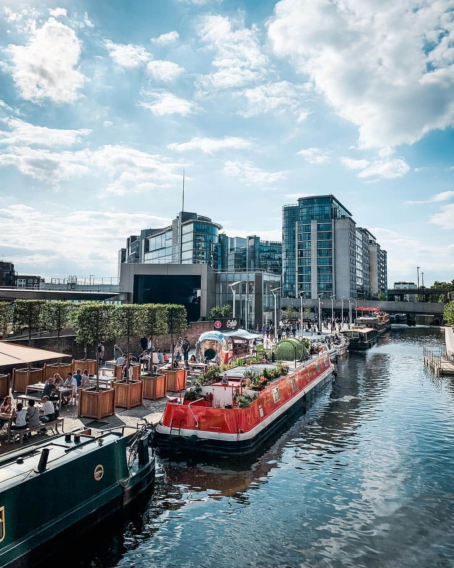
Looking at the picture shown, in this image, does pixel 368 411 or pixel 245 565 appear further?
pixel 368 411

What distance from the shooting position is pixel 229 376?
20.8 m

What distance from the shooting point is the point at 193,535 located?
10.6m

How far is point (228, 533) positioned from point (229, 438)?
5357 mm

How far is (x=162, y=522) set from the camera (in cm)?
1114

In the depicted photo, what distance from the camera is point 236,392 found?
713 inches

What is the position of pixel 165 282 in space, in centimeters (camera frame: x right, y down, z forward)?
(-985, -24, 6656)

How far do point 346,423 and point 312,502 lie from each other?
9801 millimetres

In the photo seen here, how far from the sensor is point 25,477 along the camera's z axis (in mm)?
8945

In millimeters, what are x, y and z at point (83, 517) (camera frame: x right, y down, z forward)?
(-3530, 5758, 10258)

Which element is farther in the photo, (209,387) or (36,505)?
(209,387)

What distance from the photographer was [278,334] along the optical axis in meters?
54.8

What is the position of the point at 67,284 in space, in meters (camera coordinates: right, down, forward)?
(-26.44, 0.03, 68.94)

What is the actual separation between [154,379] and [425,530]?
13.8m

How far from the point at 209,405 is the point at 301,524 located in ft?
24.2

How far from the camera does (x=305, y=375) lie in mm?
27188

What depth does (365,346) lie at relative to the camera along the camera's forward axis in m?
56.0

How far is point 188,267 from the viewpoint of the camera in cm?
5962

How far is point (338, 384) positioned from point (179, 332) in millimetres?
13562

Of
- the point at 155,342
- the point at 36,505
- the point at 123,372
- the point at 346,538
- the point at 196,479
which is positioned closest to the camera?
the point at 36,505

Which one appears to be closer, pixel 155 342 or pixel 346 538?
pixel 346 538

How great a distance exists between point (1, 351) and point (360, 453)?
14.9 meters

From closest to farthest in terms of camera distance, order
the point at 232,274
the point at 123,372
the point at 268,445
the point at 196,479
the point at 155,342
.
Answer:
the point at 196,479 < the point at 268,445 < the point at 123,372 < the point at 155,342 < the point at 232,274
